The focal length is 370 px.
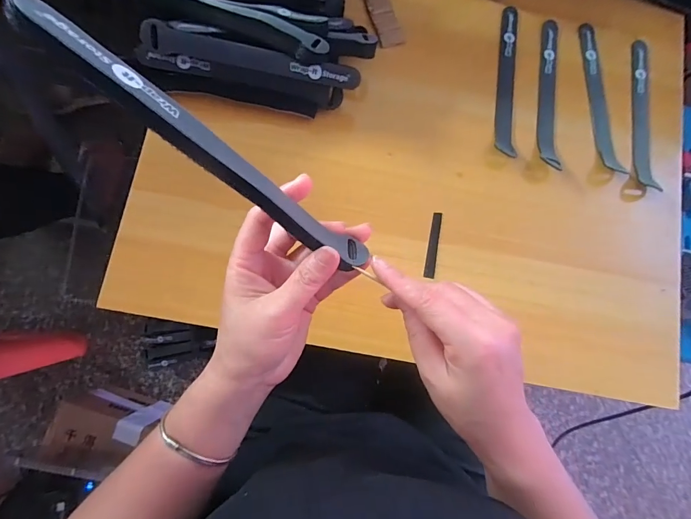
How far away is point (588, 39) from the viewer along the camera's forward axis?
465mm

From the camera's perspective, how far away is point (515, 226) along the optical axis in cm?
42.1

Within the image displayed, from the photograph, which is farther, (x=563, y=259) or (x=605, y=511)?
(x=605, y=511)

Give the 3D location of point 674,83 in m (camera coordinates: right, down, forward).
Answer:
(0.416, -0.223, 0.465)

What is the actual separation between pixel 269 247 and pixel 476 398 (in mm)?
164

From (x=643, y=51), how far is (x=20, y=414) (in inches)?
49.84

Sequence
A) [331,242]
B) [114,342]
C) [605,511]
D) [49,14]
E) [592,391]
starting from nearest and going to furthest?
[49,14]
[331,242]
[592,391]
[114,342]
[605,511]

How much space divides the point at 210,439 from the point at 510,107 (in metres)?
0.451

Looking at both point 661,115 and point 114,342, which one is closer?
point 661,115

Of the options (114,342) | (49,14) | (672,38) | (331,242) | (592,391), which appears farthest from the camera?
(114,342)

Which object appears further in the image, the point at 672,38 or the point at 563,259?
the point at 672,38

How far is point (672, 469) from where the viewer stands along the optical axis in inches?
37.13

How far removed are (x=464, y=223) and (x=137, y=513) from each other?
37.6 centimetres

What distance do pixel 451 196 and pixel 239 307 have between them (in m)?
0.269

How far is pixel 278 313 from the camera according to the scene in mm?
220

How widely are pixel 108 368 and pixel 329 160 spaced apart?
712 millimetres

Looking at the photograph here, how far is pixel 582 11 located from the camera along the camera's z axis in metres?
0.478

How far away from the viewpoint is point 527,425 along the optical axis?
0.790 ft

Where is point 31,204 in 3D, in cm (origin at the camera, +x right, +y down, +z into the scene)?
(-58.8, -10.4, 68.7)

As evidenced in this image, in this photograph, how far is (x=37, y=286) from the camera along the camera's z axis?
83.4 cm

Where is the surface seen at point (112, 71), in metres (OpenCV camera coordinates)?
(-0.100, -0.080, 0.157)

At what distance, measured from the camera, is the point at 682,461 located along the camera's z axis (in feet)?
3.122

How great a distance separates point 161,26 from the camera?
1.110ft
